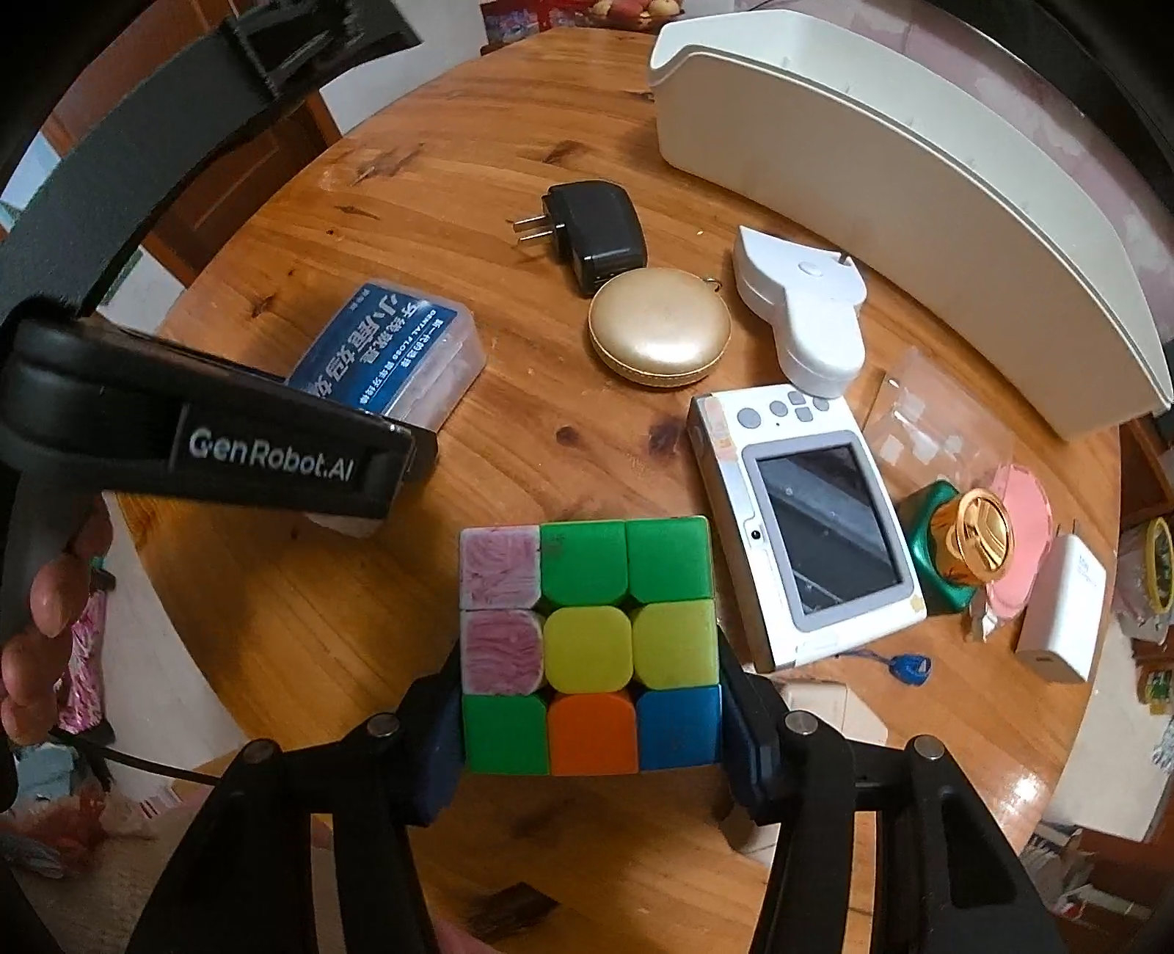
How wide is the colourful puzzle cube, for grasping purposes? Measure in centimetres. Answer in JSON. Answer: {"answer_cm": 1.7}
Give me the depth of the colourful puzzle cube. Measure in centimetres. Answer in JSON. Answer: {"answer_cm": 8.6}
